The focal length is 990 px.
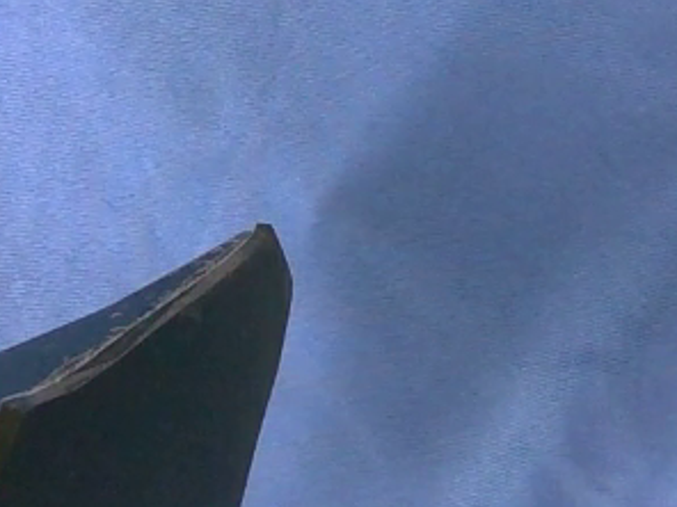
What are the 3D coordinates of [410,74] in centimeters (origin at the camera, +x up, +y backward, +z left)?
(2.9, -16.1, -1.2)

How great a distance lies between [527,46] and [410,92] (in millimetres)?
21

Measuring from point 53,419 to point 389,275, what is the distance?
88 millimetres

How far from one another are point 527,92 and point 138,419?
0.085 m

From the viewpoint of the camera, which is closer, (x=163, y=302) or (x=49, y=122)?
(x=163, y=302)

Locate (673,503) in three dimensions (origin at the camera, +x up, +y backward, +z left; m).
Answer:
(-0.048, -0.185, -0.063)

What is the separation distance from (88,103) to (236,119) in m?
0.023

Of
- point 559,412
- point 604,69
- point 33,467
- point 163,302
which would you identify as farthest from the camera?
point 559,412

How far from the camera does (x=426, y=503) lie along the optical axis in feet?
0.614

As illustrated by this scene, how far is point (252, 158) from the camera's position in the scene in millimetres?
168

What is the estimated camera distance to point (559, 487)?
0.185m

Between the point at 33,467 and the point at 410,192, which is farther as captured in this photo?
the point at 410,192

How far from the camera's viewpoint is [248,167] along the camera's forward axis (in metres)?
0.168

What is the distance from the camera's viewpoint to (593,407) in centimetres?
17.9

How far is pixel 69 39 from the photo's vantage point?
16.4cm

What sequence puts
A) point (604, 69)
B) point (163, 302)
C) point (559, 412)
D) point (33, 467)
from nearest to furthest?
point (33, 467) → point (163, 302) → point (604, 69) → point (559, 412)

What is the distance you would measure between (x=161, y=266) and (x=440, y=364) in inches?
1.95

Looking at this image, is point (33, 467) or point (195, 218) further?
point (195, 218)

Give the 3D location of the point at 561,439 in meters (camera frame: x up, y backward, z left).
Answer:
(-0.034, -0.181, -0.041)

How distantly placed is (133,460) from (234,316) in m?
0.030

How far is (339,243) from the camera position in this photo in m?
0.172

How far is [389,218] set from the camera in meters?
0.170

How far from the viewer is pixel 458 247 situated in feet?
0.560
